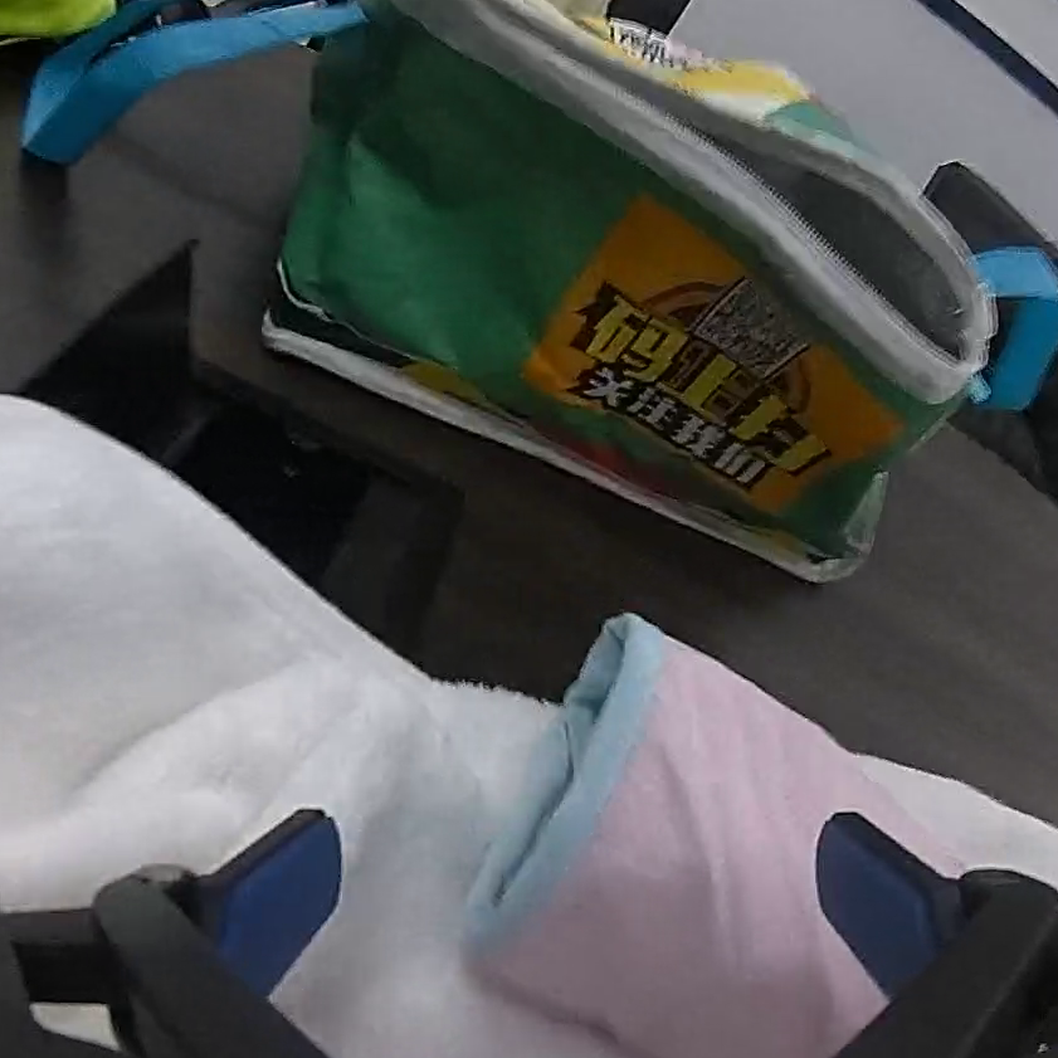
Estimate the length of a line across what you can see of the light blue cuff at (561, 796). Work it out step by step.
Actual size ≈ 7.5 cm
Edge pixels: (487, 950), (647, 623)
Size in the image = √((647 - 487)² + (950 - 623)²) = 364 px
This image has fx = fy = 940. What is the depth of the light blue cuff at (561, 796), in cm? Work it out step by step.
Distance from the camera = focal length × actual size / size in the image = 940 × 7.5 / 364 = 19.4 cm
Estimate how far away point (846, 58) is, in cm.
184.8
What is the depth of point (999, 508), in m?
0.645
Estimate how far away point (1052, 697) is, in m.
0.475
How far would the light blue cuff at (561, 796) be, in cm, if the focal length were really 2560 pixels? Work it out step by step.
Distance from the camera = focal length × actual size / size in the image = 2560 × 7.5 / 364 = 52.7 cm
